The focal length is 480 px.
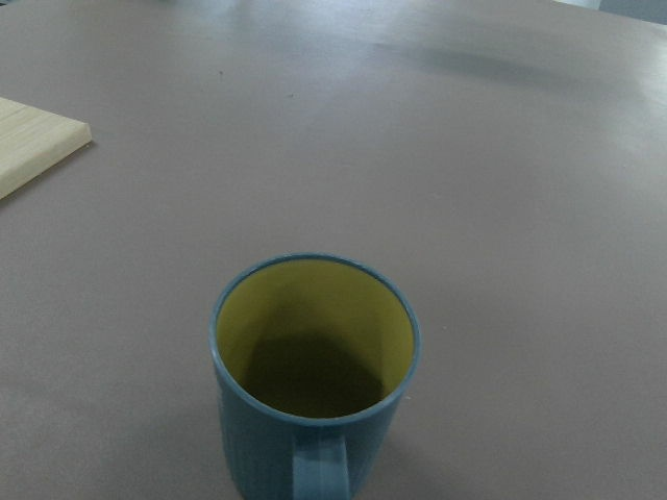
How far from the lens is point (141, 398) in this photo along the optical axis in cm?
25.8

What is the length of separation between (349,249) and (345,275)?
0.501 feet

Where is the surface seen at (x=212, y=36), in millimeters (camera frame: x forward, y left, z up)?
(661, 166, 295)

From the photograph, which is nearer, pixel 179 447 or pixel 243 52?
pixel 179 447

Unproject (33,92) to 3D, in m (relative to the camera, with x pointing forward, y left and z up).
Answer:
(0.490, 0.305, 0.163)

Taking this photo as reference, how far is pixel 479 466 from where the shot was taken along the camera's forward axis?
252 millimetres

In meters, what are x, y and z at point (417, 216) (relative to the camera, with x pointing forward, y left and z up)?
(0.409, -0.070, 0.031)

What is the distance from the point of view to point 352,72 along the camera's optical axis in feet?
2.062

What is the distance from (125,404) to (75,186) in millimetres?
209

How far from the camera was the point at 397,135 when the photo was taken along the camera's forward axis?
512mm

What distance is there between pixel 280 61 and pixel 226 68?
0.074 m

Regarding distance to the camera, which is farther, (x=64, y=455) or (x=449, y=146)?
(x=449, y=146)

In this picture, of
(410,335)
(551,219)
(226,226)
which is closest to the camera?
(410,335)

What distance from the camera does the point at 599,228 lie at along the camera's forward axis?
0.428 meters

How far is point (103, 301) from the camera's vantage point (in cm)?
30.3

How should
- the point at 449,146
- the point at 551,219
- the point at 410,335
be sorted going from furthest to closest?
1. the point at 449,146
2. the point at 551,219
3. the point at 410,335

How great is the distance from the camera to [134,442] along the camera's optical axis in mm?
240

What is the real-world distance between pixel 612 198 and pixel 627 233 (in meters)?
0.057

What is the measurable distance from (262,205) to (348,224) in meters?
0.072

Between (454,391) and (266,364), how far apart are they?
0.115 metres

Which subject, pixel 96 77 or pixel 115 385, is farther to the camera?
pixel 96 77

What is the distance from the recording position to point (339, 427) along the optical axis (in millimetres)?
154

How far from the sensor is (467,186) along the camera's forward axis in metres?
0.454
